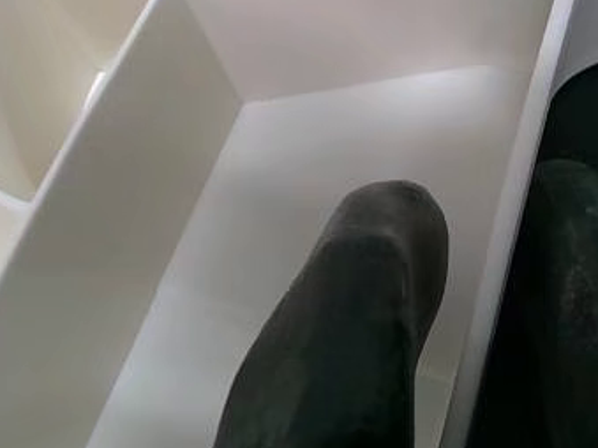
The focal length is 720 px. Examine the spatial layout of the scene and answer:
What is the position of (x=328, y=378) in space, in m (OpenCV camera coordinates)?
(0.002, 0.012, 0.059)

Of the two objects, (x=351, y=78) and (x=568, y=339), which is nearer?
(x=568, y=339)

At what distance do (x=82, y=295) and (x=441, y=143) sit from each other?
6.3cm

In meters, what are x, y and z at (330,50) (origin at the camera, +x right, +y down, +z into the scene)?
(0.006, -0.032, 0.128)

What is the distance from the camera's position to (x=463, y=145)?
0.12 meters

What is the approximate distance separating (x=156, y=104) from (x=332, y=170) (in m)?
0.04

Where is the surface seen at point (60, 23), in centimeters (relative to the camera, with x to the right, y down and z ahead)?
(-4.7, -4.0, 14.7)

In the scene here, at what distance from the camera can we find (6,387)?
0.373 ft

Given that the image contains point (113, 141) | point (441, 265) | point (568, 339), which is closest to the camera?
point (568, 339)

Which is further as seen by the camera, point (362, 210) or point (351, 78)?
point (351, 78)

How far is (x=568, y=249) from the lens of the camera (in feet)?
0.23

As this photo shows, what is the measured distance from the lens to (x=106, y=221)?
120 millimetres

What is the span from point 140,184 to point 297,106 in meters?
0.04

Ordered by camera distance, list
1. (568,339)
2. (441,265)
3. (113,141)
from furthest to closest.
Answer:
(113,141)
(441,265)
(568,339)

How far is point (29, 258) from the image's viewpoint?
115mm

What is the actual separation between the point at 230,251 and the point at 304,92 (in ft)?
0.11

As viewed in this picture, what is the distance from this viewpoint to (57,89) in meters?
0.14

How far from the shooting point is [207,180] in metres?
0.15

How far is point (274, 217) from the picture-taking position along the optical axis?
14.1 cm

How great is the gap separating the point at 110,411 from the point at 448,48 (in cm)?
8.3

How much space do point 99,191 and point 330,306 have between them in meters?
0.07

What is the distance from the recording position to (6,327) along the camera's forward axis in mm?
114
